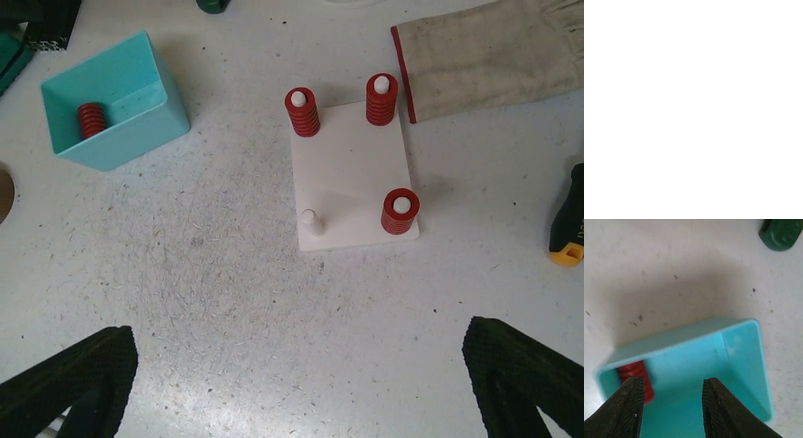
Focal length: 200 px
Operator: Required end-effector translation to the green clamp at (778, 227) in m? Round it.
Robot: 0.11 right, 0.07 up and 0.16 forward
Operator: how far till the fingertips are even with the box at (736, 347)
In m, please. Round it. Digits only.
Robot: 0.12
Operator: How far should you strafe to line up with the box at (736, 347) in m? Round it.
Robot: 0.07 right
